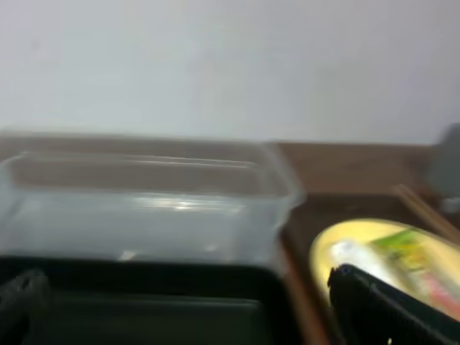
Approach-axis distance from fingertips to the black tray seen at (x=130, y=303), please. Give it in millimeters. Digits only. 130
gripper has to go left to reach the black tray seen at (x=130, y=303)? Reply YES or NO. YES
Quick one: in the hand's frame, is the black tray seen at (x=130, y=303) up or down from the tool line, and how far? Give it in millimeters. 158 down
